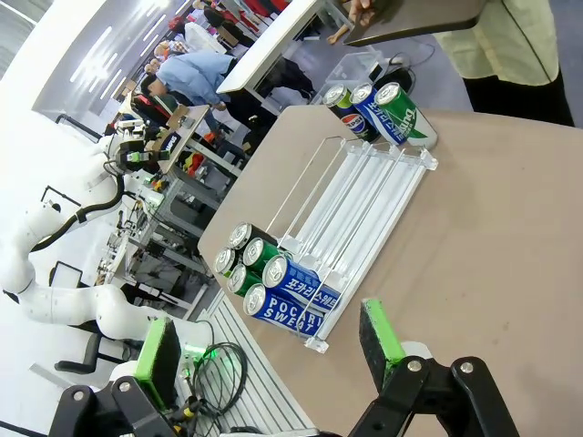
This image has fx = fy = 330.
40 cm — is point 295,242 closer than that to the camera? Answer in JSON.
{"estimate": false}

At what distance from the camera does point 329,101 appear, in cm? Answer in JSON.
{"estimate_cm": 62.1}

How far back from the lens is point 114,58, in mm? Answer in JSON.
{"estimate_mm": 3927}

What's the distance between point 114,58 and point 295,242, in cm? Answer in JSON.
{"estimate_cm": 486.8}

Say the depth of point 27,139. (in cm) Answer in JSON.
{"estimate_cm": 297.6}

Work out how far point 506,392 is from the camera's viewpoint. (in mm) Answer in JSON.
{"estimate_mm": 292}

